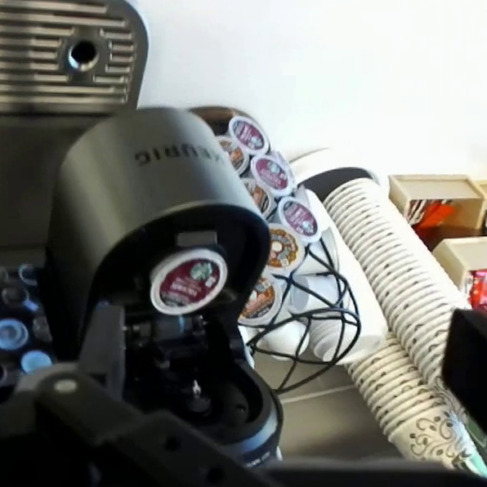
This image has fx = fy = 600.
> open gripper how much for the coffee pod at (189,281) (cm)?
4.9 centimetres
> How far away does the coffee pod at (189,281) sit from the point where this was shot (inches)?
14.3 inches
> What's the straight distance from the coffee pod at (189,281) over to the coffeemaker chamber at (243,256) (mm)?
47 millimetres
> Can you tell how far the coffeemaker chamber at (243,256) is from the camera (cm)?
39.1 centimetres
